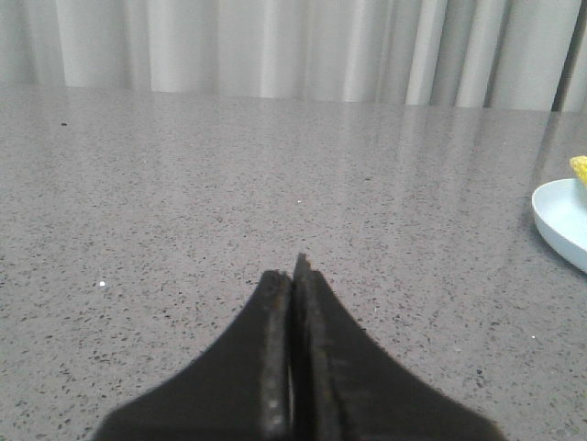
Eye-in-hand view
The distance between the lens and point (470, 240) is 32.3 cm.
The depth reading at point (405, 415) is 6.1 cm.
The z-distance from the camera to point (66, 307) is 23.4 cm.
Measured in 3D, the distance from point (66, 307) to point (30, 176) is 19.9 cm.
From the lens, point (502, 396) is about 19.6 cm away.
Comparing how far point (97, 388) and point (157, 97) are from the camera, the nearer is point (97, 388).
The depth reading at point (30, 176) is 38.5 cm.
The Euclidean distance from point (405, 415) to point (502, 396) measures 16.5 cm.
